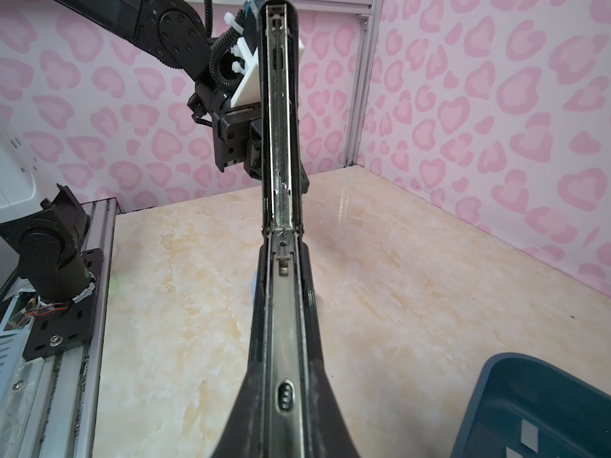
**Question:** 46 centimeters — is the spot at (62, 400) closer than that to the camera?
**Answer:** Yes.

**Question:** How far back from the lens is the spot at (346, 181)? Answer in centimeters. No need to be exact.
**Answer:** Roughly 76 centimeters.

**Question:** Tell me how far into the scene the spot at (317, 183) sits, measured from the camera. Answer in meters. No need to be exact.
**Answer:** Roughly 0.74 meters.

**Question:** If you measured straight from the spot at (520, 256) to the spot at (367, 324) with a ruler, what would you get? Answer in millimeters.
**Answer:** Roughly 356 millimeters.

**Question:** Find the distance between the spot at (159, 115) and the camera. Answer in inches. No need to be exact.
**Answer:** Roughly 23 inches.

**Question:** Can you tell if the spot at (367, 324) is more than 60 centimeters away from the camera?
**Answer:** No.

